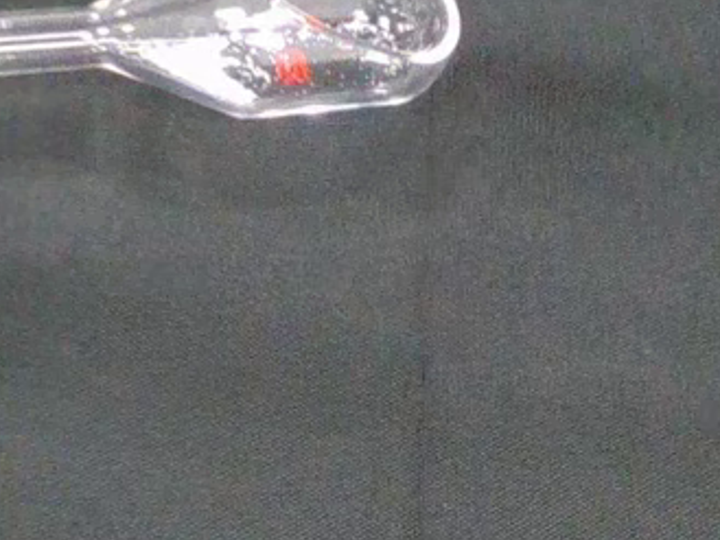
distance from camera to the scoop @ (x=241, y=22) (m)?
Answer: Approximately 0.257 meters
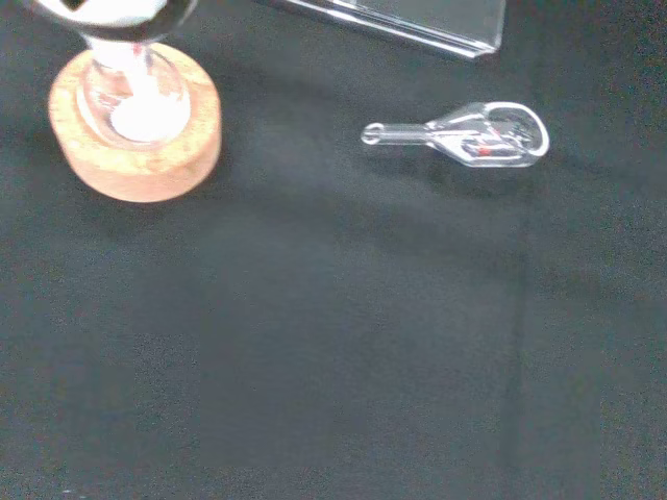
distance from camera to point (x=535, y=41) (m)?
Answer: Approximately 0.417 meters
